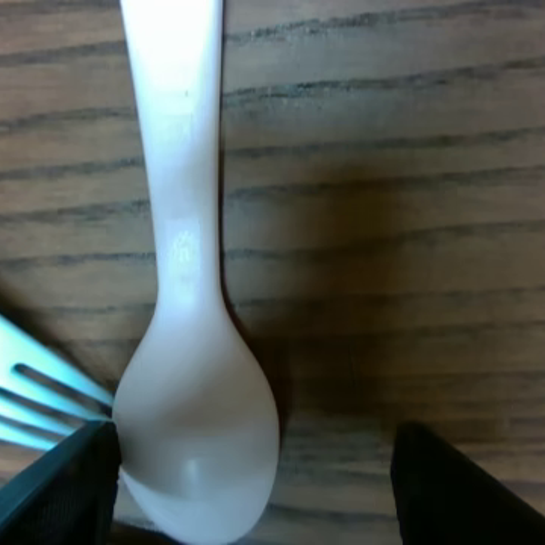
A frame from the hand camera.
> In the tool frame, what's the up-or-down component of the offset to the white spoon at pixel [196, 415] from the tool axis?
Up: 4 millimeters.
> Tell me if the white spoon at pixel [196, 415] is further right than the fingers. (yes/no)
No.
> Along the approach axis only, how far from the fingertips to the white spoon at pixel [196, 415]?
Around 5 millimeters.
